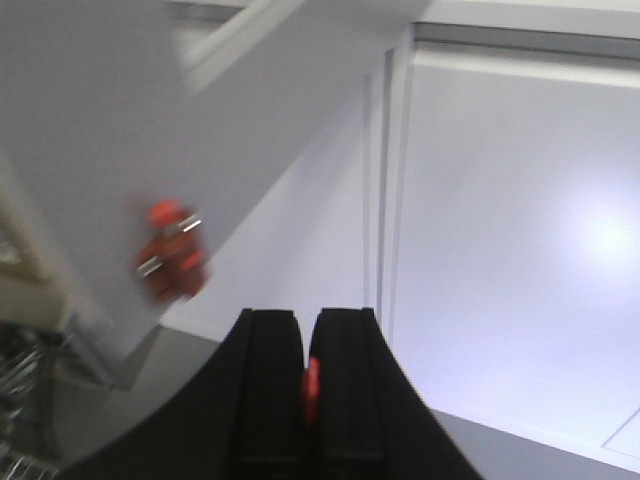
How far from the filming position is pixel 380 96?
1.786ft

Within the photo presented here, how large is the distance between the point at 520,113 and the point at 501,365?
467 millimetres

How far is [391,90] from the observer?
534mm

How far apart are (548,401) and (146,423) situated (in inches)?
35.42

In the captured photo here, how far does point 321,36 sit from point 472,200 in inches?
14.65

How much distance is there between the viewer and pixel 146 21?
15.5 cm

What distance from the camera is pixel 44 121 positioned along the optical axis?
0.455ft

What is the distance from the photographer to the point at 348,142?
0.605 m

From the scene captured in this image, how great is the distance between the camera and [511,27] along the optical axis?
444mm

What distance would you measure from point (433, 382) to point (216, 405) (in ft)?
3.027

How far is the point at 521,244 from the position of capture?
24.00 inches

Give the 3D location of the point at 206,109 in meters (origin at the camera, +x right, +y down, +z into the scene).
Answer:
(-0.043, -0.047, 0.210)

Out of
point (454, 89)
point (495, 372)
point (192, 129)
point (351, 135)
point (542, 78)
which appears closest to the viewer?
point (192, 129)

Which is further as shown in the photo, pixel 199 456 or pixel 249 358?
pixel 249 358

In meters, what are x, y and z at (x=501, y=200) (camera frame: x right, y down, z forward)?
(0.225, -0.022, 0.576)

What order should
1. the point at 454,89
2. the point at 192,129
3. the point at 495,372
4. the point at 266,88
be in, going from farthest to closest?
1. the point at 495,372
2. the point at 454,89
3. the point at 266,88
4. the point at 192,129

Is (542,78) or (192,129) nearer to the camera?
(192,129)

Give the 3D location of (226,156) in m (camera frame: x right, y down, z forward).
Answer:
(-0.038, -0.029, 0.229)

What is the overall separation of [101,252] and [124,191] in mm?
23

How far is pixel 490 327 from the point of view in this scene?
2.432 ft

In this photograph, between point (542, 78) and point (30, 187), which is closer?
point (30, 187)

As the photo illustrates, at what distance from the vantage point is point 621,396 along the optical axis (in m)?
0.736

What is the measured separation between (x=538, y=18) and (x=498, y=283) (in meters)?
0.360
